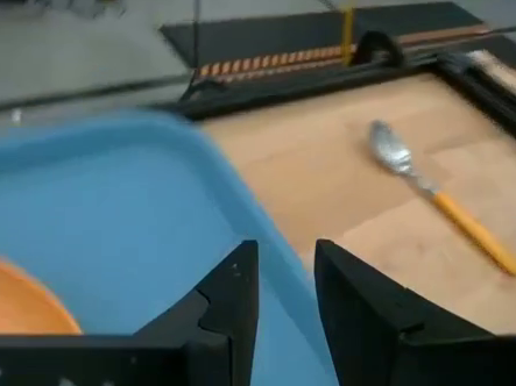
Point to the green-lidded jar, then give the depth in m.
I don't see any green-lidded jar in this image.

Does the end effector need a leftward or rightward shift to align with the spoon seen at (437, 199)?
Right

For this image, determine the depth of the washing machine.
I don't see any washing machine in this image.

